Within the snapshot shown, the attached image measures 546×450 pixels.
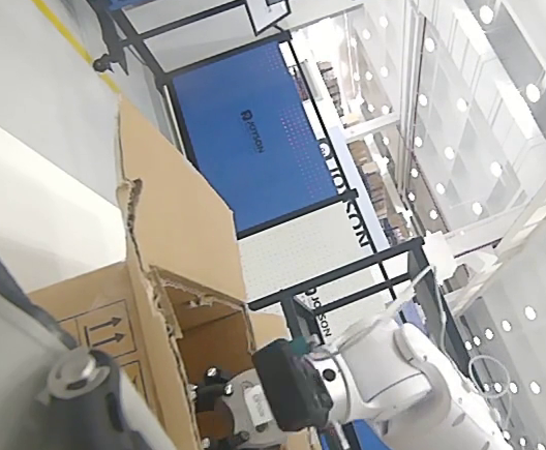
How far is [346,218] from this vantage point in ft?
11.537

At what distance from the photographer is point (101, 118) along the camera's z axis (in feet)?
9.069

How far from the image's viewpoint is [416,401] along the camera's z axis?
0.491 m

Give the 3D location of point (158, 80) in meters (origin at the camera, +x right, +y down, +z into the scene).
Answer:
(-0.879, -1.129, 4.074)

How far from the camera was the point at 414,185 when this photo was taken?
6.040 meters

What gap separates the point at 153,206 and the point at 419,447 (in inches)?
14.51

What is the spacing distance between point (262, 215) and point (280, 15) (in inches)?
55.30

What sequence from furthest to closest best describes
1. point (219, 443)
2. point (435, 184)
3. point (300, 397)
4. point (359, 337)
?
point (435, 184), point (359, 337), point (219, 443), point (300, 397)

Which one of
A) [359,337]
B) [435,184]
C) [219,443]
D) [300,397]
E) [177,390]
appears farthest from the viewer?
[435,184]

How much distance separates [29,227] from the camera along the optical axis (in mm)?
546

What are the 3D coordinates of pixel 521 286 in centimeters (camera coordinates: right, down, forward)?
(326.7, 81.3, 609.5)

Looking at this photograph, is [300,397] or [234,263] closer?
[300,397]

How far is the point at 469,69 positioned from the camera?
537.1 cm

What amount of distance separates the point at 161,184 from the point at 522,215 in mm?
6078

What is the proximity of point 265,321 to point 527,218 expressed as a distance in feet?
19.347

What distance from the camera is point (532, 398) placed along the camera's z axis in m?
5.694

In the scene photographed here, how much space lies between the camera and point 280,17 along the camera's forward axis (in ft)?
11.363

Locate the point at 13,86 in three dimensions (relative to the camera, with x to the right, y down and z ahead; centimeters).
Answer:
(-96.3, -52.0, 202.7)

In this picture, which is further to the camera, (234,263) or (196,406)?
(234,263)

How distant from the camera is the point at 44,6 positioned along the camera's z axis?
2550 mm

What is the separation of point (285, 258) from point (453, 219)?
340.5 cm

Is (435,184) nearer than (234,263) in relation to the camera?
No

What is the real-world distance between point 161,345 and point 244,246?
334.3 cm
